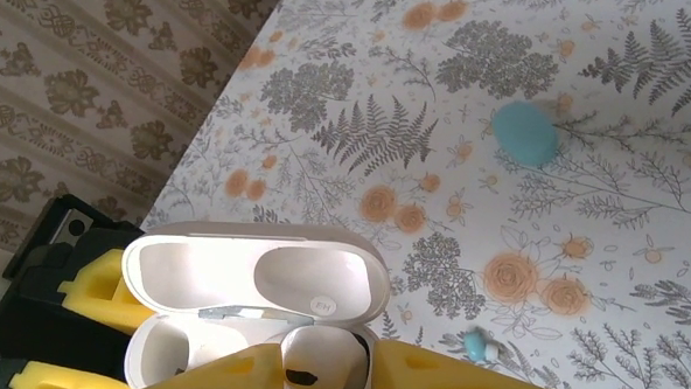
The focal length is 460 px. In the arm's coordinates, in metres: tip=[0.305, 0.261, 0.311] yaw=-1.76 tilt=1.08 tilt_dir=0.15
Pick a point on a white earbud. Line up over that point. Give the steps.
White earbud: pixel (320, 359)
Going straight down, the gripper lands at: (329, 362)
Gap right in the image ≈ -0.001 m
Gap up in the image ≈ 0.001 m
Image right, in the arm's axes = (cos(yaw), sin(yaw)) = (cos(-1.76), sin(-1.76)) = (-0.188, -0.982)
Image up, in the arm's axes = (-sin(yaw), cos(yaw)) = (0.982, -0.188)
Move = gap right · image right + gap up · image up = -0.001 · (-0.188, -0.982) + 0.001 · (0.982, -0.188) = (0.001, 0.001) m
Target = tip + move = (0.305, 0.261) + (0.001, 0.001) = (0.306, 0.262) m
Length of the move = √(0.001² + 0.001²) = 0.001 m
Already lined up (within 0.02 m)? 0.001 < 0.02, so yes
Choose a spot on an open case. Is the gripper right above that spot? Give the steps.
Open case: pixel (256, 277)
Going straight down, the gripper lands at: (329, 362)
Gap right in the image ≈ -0.010 m
Gap up in the image ≈ 0.017 m
Image right, in the arm's axes = (cos(yaw), sin(yaw)) = (cos(-1.76), sin(-1.76)) = (-0.188, -0.982)
Image up, in the arm's axes = (-sin(yaw), cos(yaw)) = (0.982, -0.188)
Move = gap right · image right + gap up · image up = -0.010 · (-0.188, -0.982) + 0.017 · (0.982, -0.188) = (0.019, 0.007) m
Target = tip + move = (0.305, 0.261) + (0.019, 0.007) = (0.324, 0.268) m
Length of the move = √(0.019² + 0.007²) = 0.02025 m
Lined up (within 0.02 m)? 0.02025 ≥ 0.02, so no
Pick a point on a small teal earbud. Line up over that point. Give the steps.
Small teal earbud: pixel (477, 347)
Going straight down, the gripper lands at: (329, 362)
Gap right in the image ≈ -0.042 m, after correcting for the viewing angle (in raw pixels, the point is right of the landing spot)
Gap up in the image ≈ 0.056 m
Image right, in the arm's axes = (cos(yaw), sin(yaw)) = (cos(-1.76), sin(-1.76)) = (-0.188, -0.982)
Image up, in the arm's axes = (-sin(yaw), cos(yaw)) = (0.982, -0.188)
Move = gap right · image right + gap up · image up = -0.042 · (-0.188, -0.982) + 0.056 · (0.982, -0.188) = (0.063, 0.031) m
Target = tip + move = (0.305, 0.261) + (0.063, 0.031) = (0.368, 0.292) m
Length of the move = √(0.063² + 0.031²) = 0.070 m
Already lined up (within 0.02 m)? 0.070 ≥ 0.02, so no
